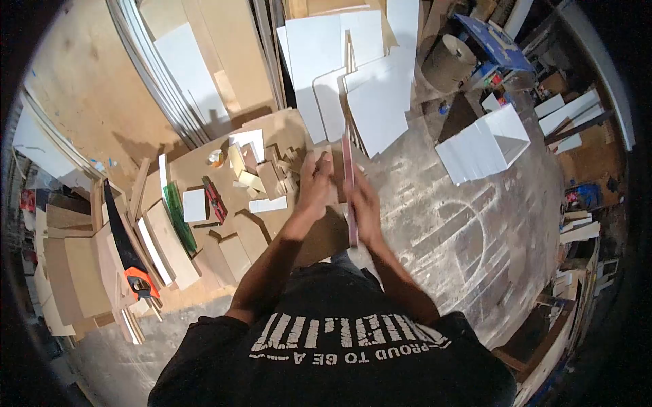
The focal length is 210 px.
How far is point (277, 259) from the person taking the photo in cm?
36.8

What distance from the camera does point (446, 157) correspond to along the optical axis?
1.499m

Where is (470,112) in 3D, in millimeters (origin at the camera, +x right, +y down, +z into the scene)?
(1681, -973, 1792)

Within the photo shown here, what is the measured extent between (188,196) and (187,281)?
0.295 m

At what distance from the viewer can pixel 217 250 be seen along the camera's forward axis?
1.978ft

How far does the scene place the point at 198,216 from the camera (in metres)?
0.611

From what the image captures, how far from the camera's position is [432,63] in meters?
1.564

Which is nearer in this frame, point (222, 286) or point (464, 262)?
point (222, 286)

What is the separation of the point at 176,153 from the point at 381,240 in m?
1.379

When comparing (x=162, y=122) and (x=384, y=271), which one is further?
(x=162, y=122)

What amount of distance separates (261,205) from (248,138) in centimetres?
24.6

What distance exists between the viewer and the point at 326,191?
39.0 cm

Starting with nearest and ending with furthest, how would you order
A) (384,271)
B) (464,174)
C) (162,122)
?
(384,271), (162,122), (464,174)

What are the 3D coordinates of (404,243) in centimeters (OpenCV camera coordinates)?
(62.8, 35.4, 151.2)

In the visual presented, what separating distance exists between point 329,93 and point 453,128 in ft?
4.565

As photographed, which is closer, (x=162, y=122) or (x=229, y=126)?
(x=162, y=122)

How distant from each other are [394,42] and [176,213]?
1.611m

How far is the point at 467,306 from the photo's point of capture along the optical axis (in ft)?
4.742

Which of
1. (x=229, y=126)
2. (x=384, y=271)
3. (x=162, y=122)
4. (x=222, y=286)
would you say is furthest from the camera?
(x=229, y=126)

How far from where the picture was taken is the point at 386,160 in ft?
5.164

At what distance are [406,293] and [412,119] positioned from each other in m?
1.675

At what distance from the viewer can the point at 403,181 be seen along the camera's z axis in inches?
60.94

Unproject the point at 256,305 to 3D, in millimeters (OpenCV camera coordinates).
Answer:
(-115, 186, 315)
